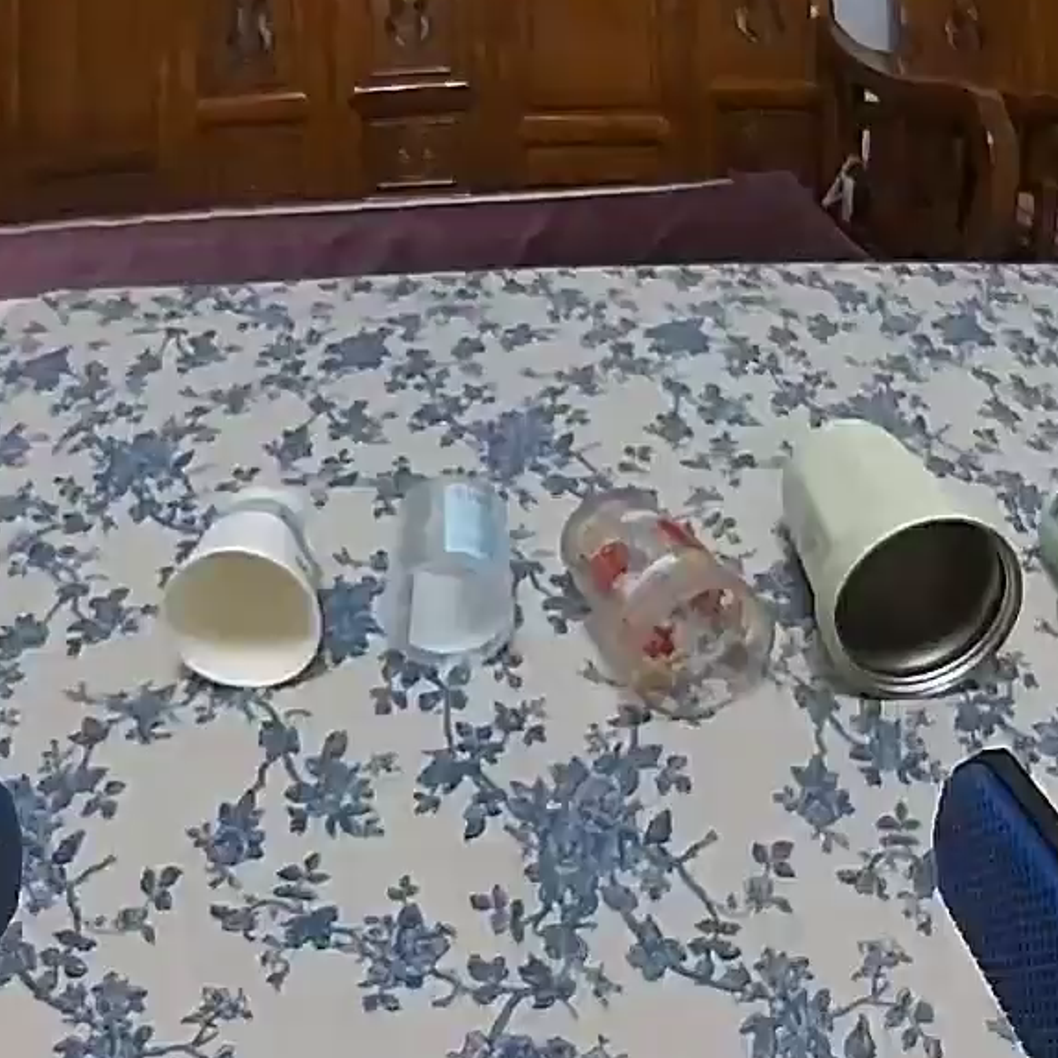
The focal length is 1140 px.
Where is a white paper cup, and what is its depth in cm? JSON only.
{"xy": [239, 606], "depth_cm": 48.4}
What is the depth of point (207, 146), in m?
1.520
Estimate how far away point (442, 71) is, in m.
1.506
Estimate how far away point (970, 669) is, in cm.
47.1
